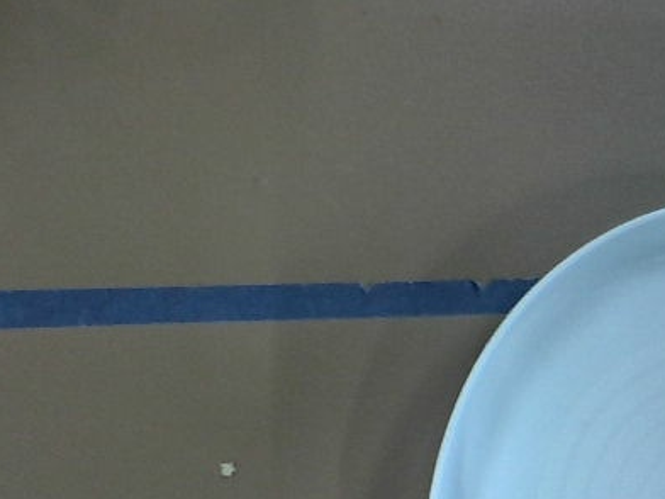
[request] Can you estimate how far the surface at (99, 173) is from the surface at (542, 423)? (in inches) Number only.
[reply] 5.2
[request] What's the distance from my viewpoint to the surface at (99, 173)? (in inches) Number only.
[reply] 8.1
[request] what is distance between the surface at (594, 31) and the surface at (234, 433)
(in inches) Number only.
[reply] 6.1
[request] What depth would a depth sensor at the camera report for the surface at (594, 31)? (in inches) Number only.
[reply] 9.3
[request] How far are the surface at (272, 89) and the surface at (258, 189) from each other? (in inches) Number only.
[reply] 1.1
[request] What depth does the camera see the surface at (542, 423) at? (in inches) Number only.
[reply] 8.3
